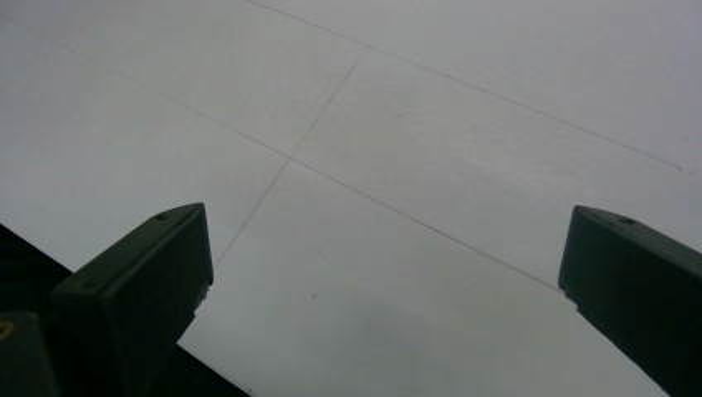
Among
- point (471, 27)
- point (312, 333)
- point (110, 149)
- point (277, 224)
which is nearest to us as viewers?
point (312, 333)

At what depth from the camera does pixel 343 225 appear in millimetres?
188

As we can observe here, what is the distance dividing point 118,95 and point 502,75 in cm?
24.0

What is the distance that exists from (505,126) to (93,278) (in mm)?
203

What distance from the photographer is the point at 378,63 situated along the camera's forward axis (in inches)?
8.90

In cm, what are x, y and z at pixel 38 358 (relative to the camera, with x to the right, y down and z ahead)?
(-4.2, 2.2, 4.9)

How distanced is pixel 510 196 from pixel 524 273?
0.041 meters

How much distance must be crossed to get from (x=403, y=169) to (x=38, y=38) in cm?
26.7

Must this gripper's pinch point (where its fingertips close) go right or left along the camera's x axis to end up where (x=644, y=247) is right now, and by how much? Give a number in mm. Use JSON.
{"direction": "right", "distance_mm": 47}

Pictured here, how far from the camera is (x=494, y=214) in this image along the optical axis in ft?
0.610

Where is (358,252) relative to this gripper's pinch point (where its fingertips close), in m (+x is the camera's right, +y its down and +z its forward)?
(-0.005, 0.021, 0.070)

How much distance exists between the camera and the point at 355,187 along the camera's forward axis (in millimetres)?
196

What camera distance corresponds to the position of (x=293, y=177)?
20.0 centimetres

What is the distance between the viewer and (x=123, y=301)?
0.204ft

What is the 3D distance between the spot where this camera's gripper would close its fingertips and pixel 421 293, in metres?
0.077

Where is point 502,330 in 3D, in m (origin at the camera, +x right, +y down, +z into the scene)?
(0.070, 0.061, 0.165)

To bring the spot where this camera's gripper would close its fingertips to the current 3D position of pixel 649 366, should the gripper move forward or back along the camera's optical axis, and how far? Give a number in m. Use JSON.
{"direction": "back", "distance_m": 0.046}

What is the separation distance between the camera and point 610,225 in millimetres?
76

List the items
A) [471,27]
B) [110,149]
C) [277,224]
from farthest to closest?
[471,27], [110,149], [277,224]

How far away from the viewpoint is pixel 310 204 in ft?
0.635

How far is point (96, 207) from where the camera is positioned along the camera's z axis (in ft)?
0.652

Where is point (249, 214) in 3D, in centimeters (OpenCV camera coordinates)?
(-5.4, 0.9, 19.3)

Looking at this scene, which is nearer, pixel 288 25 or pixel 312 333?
pixel 312 333

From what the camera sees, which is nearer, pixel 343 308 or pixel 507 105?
pixel 343 308

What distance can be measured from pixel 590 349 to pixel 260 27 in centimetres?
26.3

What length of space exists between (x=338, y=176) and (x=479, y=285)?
0.091 metres

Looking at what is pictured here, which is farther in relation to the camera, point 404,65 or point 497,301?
point 404,65
